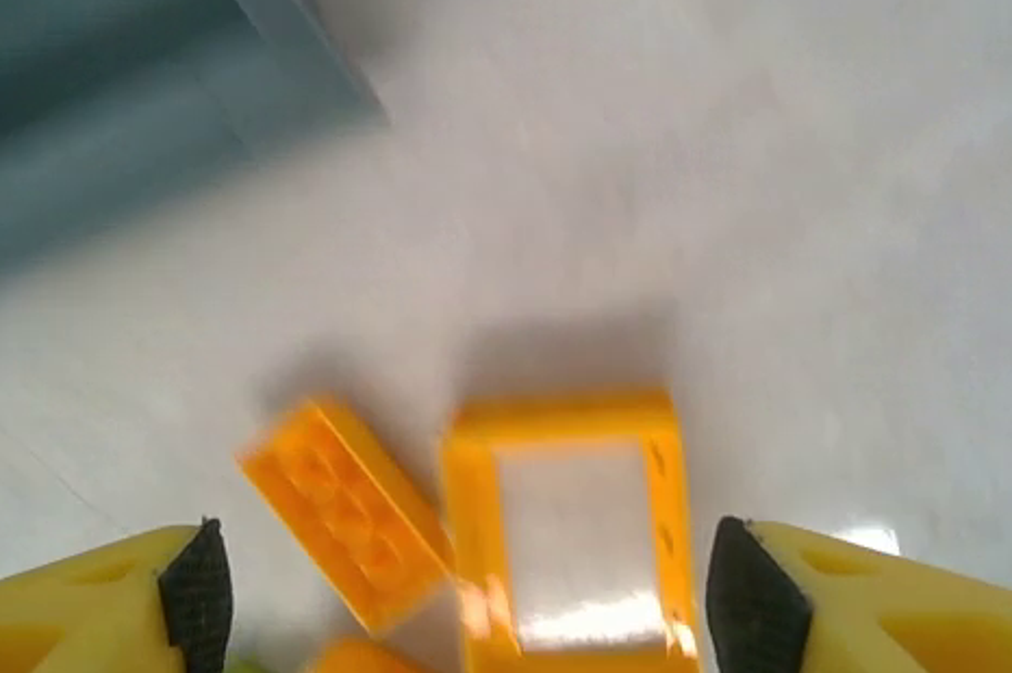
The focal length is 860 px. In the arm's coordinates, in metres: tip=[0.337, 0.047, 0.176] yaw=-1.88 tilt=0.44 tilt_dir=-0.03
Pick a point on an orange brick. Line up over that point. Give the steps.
Orange brick: pixel (346, 504)
Going straight down, the gripper lands at: (535, 343)
Offset right in the image ≈ -0.053 m
Offset up in the image ≈ -0.044 m
Image right, in the arm's axes = (cos(yaw), sin(yaw)) = (cos(-1.88), sin(-1.88)) = (-0.304, -0.953)
Image up, in the arm's axes = (-sin(yaw), cos(yaw)) = (0.953, -0.304)
Move = offset right × image right + offset up × image up = -0.053 × (-0.304, -0.953) + (-0.044) × (0.953, -0.304) = (-0.026, 0.064) m
Goal = tip + move = (0.337, 0.047) + (-0.026, 0.064) = (0.311, 0.111) m
Length of the move = √((-0.026)² + 0.064²) = 0.069 m
Lined up before the move (within 0.02 m)? 0.069 ≥ 0.02, so no
